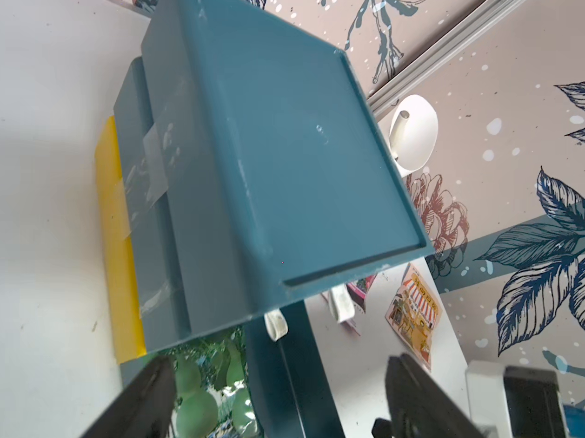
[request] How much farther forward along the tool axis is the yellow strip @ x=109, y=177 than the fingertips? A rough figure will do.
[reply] 20 cm
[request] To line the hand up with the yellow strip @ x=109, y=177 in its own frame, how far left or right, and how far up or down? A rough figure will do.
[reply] Left: 16 cm / down: 3 cm
